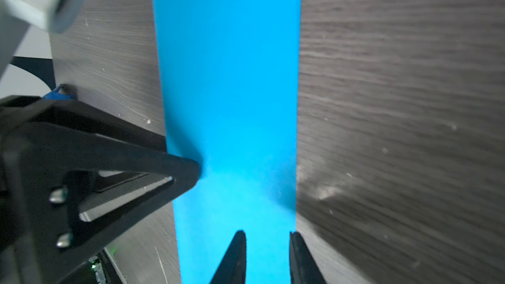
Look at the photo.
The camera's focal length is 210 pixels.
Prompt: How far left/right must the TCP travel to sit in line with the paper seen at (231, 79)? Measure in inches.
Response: Maybe 0.7in to the left.

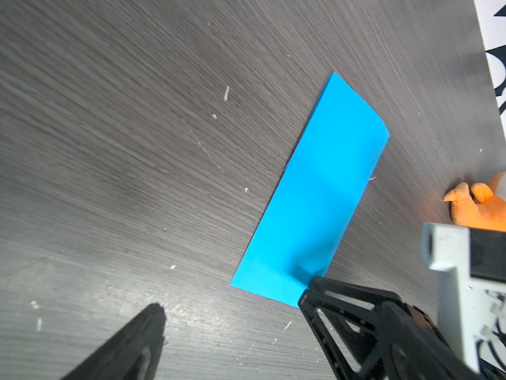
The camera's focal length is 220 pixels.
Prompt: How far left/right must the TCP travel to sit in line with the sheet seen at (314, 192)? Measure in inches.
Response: Maybe 1.9in to the right.

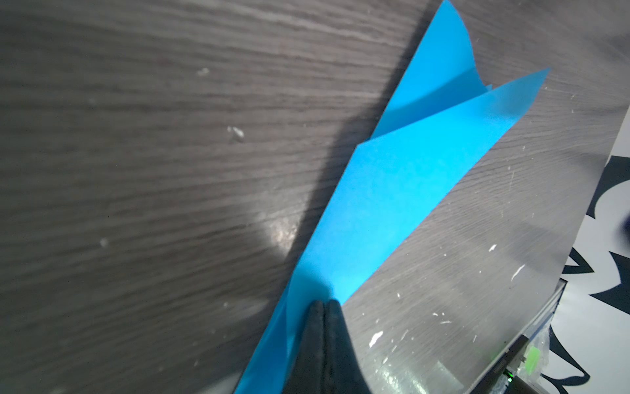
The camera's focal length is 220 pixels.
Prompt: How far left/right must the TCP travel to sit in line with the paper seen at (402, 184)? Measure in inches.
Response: Maybe 1.4in to the right.

